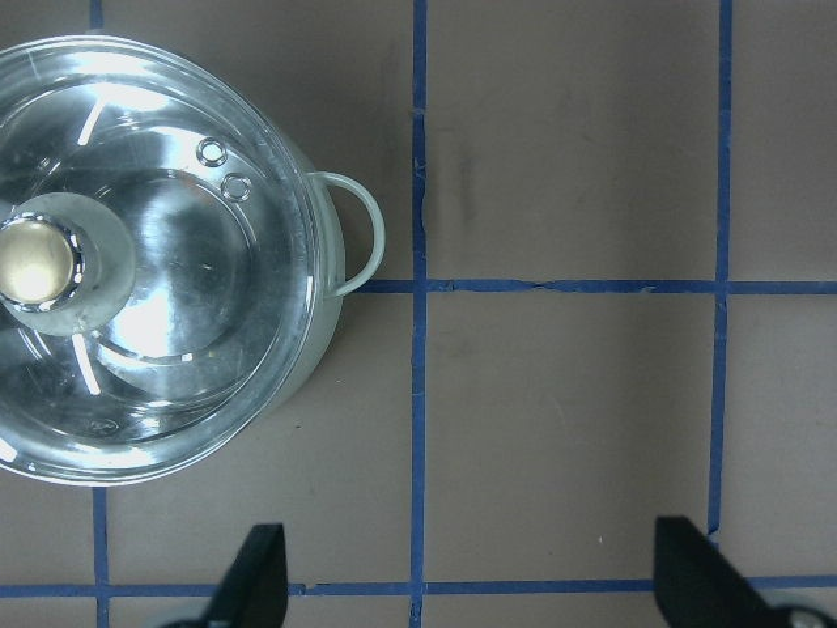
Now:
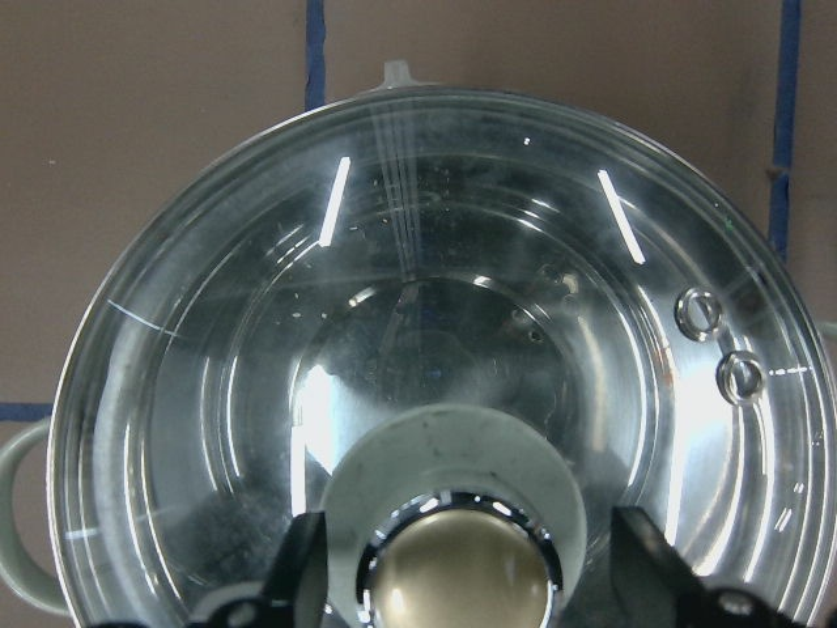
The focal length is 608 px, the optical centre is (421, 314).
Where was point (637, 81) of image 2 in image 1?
[317, 52]
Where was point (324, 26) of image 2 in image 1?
[103, 17]
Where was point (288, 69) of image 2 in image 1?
hidden
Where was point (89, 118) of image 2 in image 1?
out of view
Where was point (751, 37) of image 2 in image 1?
[394, 21]
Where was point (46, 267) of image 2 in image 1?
out of view
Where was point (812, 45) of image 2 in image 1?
[436, 26]
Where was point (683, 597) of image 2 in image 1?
on the gripper
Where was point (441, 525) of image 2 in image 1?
[18, 228]
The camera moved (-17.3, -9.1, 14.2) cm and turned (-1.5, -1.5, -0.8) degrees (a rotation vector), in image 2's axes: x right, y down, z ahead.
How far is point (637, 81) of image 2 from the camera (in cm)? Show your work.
Match in image 1: (317, 52)
Lens distortion: small
Corrected for the turn = (317, 52) rotated by (1.5, 1.5, 0.8) degrees = (336, 33)
Parallax in x = 336 - 637 = -301 px
Pixels from centre = 336 - 421 = -85 px
Depth = (focal length · move right - pixels from centre · move ahead) / parallax = (608 · (-17.3) - (-85) · 14.2) / (-301) = (-10518.4 - (-1207)) / (-301) = -9311.4 / (-301) = 30.9 cm
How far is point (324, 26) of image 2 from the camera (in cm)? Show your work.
Match in image 1: (103, 17)
Lens distortion: small
Corrected for the turn = (103, 17) rotated by (1.5, 1.5, 0.8) degrees = (123, -3)
Parallax in x = 123 - 324 = -201 px
Pixels from centre = 123 - 421 = -298 px
Depth = (focal length · move right - pixels from centre · move ahead) / parallax = (608 · (-17.3) - (-298) · 14.2) / (-201) = (-10518.4 - (-4231.6)) / (-201) = -6286.8 / (-201) = 31.3 cm
